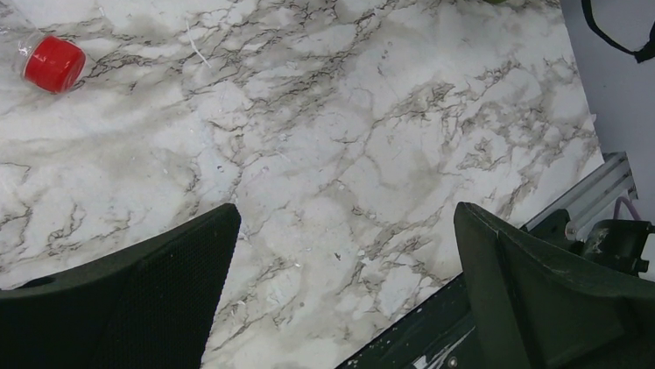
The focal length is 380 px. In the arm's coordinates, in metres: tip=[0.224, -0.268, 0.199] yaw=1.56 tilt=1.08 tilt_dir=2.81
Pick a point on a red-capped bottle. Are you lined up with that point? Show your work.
Red-capped bottle: at (45, 58)
Going straight down, the gripper lands at: (233, 210)
Error right in the picture: about -0.121 m
Error up in the picture: about 0.089 m
Picture right, in the arm's axes = (cos(yaw), sin(yaw)) = (cos(1.56), sin(1.56)) = (0.011, 1.000)
Picture up, in the arm's axes = (-sin(yaw), cos(yaw)) = (-1.000, 0.011)
Move = error right * picture right + error up * picture up = -0.121 * (0.011, 1.000) + 0.089 * (-1.000, 0.011) = (-0.090, -0.120) m
Target = tip + move = (0.224, -0.268) + (-0.090, -0.120) = (0.134, -0.388) m
Length of the move = sqrt((-0.090)^2 + (-0.120)^2) = 0.150 m
Lined up (within 0.02 m)? 0.150 >= 0.02, so no
